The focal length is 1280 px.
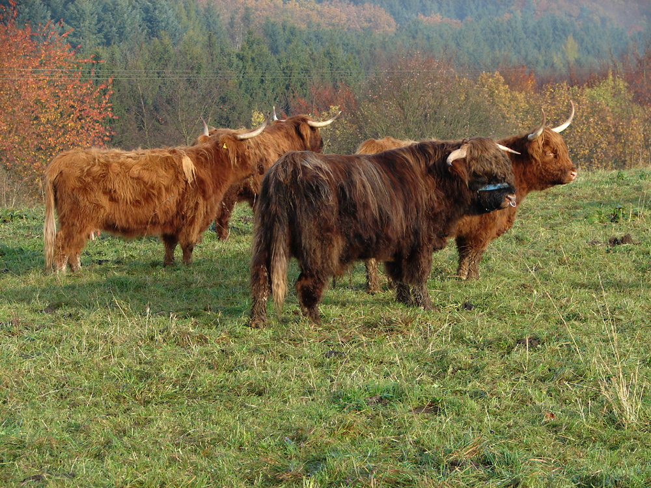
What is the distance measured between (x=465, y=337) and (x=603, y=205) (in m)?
10.9

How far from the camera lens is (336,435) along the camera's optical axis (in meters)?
6.67

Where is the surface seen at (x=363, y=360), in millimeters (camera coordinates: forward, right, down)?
(8820, 263, 803)

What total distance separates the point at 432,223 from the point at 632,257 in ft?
12.1

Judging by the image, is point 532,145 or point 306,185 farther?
point 532,145

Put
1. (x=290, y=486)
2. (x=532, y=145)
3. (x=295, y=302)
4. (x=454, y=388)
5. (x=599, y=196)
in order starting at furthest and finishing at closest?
(x=599, y=196), (x=532, y=145), (x=295, y=302), (x=454, y=388), (x=290, y=486)

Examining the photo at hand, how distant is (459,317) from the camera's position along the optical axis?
10625 mm

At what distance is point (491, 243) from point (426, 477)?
11.4 metres

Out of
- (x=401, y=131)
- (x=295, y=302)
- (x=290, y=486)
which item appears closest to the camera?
(x=290, y=486)

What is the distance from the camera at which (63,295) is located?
1264 cm

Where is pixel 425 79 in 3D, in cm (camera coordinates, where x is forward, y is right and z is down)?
(5341, 418, -691)

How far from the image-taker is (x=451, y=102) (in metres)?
50.9

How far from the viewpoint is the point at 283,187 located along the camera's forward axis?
394 inches

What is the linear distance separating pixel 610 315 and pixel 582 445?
160 inches

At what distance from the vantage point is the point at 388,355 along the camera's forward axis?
8.92 metres

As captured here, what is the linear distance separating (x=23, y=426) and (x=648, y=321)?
17.1ft

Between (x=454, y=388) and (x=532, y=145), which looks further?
(x=532, y=145)

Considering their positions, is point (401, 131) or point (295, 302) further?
point (401, 131)

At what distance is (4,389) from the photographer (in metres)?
7.85

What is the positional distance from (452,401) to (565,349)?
1755mm

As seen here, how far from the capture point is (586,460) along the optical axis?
605 centimetres

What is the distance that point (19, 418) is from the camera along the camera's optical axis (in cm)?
716

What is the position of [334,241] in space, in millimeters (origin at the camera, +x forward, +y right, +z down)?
(10117, 75, -18)
